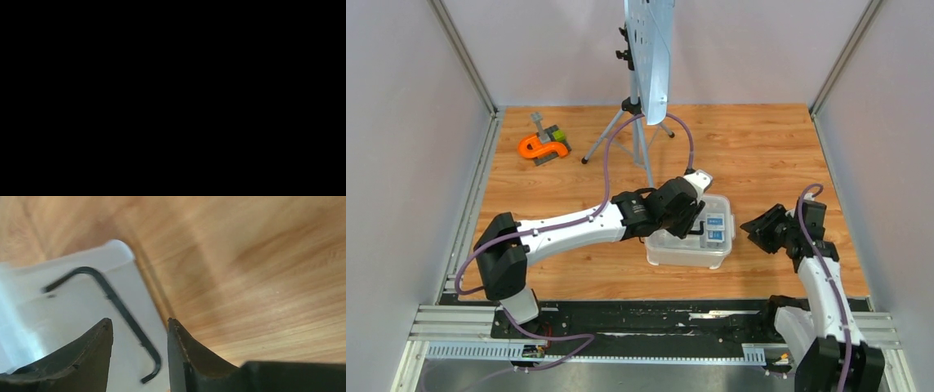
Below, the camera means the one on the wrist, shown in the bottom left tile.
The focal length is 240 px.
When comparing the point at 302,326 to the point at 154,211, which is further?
the point at 154,211

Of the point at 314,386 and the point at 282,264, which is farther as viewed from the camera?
the point at 282,264

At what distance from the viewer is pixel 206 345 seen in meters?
0.223

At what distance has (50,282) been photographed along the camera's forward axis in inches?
6.39

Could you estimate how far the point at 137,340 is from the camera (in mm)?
201

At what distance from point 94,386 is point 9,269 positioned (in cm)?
10.2

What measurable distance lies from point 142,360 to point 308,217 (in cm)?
15.3

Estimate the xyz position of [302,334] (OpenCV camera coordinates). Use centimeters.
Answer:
(8.5, 2.7, 17.0)

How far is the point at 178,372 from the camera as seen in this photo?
8.2 centimetres

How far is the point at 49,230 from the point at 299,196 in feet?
0.971

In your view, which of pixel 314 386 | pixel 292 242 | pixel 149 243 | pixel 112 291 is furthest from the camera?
pixel 149 243

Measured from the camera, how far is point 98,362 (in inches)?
4.07

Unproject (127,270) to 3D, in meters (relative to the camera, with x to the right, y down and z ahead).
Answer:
(-0.042, -0.022, 0.221)

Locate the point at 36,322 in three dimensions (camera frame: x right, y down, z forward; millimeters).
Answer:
(-86, 18, 145)

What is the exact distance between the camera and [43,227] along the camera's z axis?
1.059ft

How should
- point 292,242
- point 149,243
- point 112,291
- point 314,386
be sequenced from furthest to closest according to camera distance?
point 149,243, point 112,291, point 292,242, point 314,386

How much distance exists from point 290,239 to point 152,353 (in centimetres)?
13.4

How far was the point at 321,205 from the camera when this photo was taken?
138 mm

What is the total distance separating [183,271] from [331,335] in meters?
0.111

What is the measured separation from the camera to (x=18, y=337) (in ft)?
0.467

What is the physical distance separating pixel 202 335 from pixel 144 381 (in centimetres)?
6.4

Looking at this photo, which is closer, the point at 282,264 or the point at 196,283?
the point at 282,264

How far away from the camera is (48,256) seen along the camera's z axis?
0.343 meters
